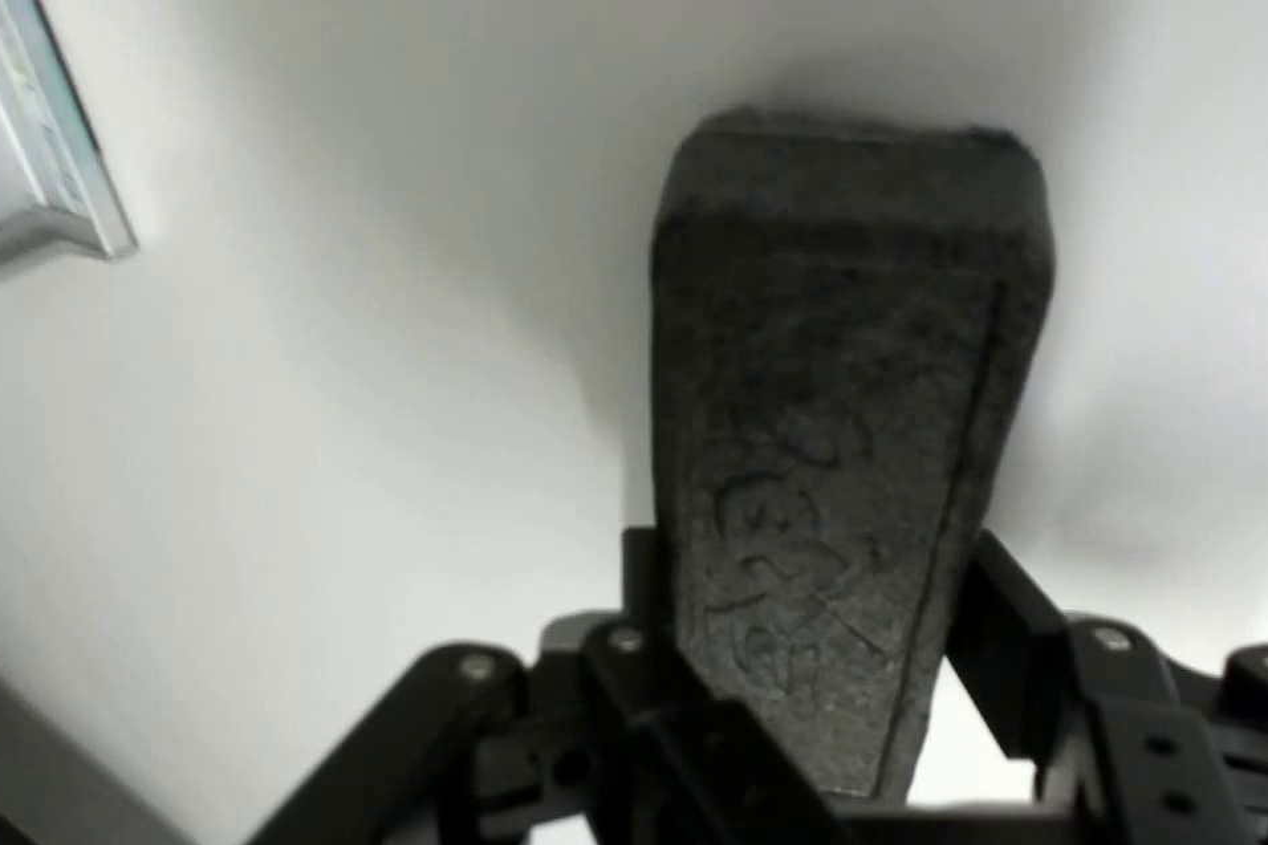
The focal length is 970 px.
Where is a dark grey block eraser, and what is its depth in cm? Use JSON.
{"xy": [850, 236], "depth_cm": 12.1}
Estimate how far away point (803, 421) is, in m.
0.14
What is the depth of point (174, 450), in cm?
36.1
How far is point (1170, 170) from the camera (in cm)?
12.9
